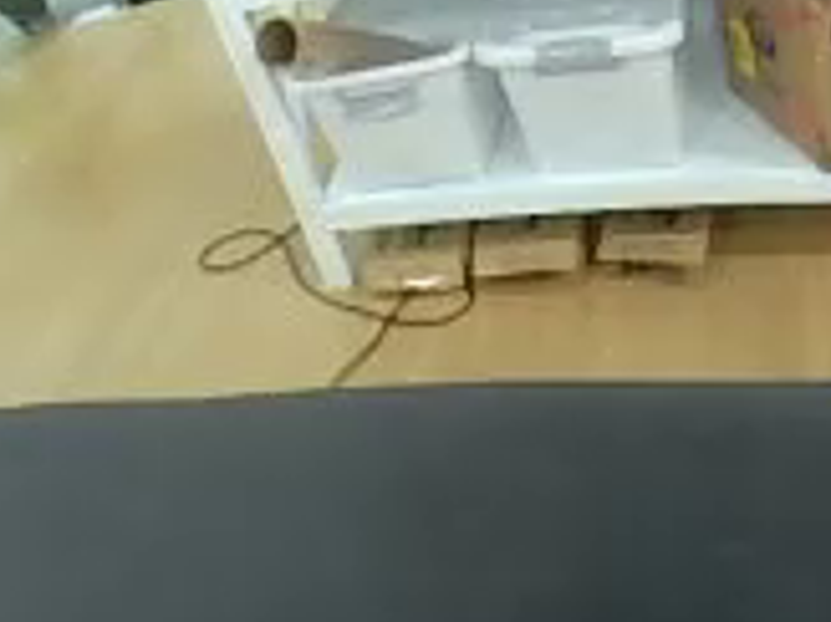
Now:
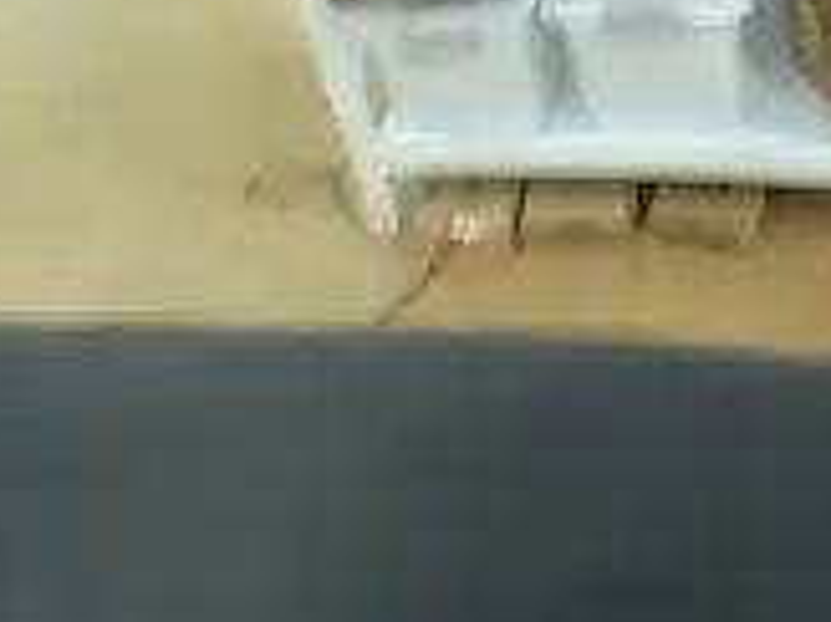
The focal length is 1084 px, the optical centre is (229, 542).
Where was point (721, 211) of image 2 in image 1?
[669, 241]
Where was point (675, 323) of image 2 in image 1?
[630, 357]
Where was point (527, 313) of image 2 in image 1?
[483, 362]
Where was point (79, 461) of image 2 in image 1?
[8, 541]
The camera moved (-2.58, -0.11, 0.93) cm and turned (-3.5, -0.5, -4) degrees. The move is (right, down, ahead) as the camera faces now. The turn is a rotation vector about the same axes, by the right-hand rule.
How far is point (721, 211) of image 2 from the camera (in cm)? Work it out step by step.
Match in image 1: (669, 241)
Lens distortion: too large to triangulate
Estimated depth ≈ 136.0 cm
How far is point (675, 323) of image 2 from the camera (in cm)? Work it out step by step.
Match in image 1: (630, 357)
Lens distortion: too large to triangulate
Estimated depth ≈ 132.0 cm
